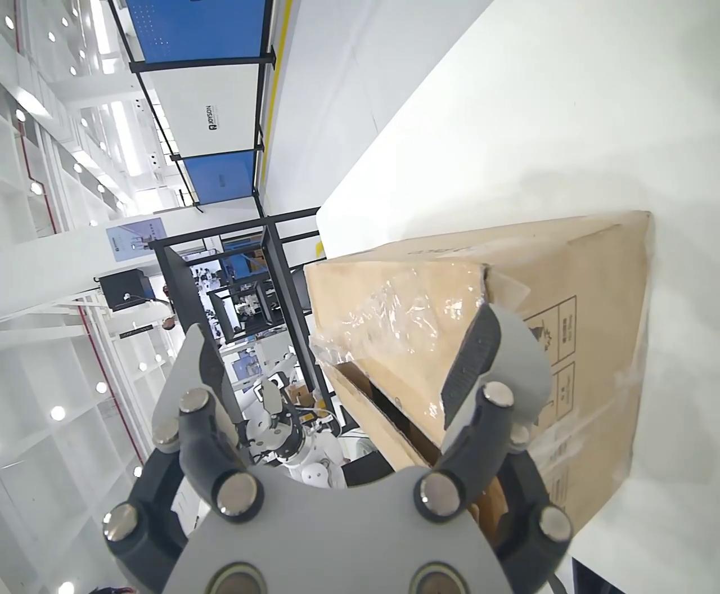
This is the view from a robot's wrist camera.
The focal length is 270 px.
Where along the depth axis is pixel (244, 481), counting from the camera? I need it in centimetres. Somewhere near 6 cm.
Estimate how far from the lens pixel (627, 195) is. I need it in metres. Somewhere near 0.18 m.
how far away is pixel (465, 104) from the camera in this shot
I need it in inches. Somewhere near 11 in.
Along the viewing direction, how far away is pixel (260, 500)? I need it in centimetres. Somewhere near 6 cm.
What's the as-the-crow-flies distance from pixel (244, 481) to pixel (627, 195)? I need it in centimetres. About 28 cm apart.
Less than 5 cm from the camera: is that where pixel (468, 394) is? No
